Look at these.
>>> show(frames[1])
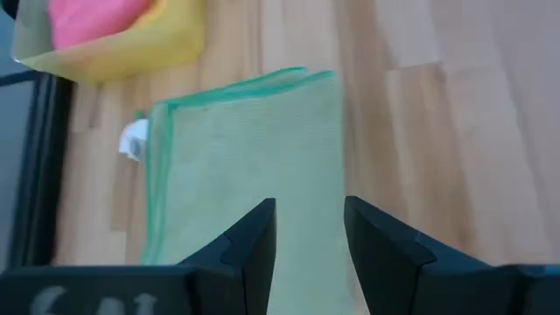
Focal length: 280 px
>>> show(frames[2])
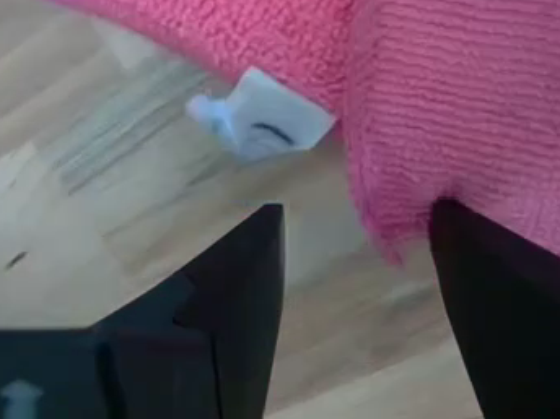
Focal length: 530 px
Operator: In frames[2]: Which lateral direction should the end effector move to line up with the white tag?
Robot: left
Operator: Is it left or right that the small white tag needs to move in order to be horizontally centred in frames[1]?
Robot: right
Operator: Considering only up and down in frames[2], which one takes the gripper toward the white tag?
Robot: up
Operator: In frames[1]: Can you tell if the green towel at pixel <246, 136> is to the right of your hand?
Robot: No
